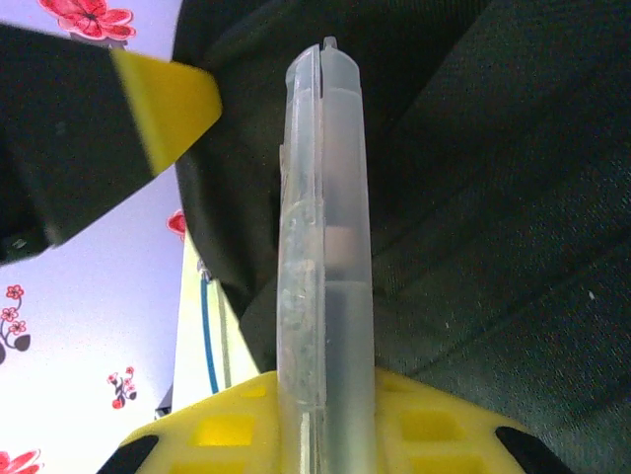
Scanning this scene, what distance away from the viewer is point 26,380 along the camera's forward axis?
21.32 inches

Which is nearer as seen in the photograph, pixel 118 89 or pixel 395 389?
pixel 395 389

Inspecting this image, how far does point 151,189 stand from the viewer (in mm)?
618

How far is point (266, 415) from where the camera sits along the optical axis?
6.9cm

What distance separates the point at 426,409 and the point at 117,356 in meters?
0.65

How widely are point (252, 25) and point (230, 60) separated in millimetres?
14

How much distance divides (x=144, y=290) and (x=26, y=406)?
220 millimetres

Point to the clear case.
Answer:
(320, 247)

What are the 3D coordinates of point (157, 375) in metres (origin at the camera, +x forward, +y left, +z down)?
(0.644, 0.272, 0.233)

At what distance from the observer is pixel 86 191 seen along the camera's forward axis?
4.18 inches

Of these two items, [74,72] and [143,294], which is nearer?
[74,72]

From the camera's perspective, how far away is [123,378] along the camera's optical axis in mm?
615

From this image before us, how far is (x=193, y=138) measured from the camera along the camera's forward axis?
0.12 meters

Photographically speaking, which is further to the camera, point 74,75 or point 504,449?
point 74,75

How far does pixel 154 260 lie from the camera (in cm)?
62.6

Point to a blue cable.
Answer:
(206, 337)

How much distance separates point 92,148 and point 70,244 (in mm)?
549

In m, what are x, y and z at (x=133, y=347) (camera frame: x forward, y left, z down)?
(0.619, 0.300, 0.178)

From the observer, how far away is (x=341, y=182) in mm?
77
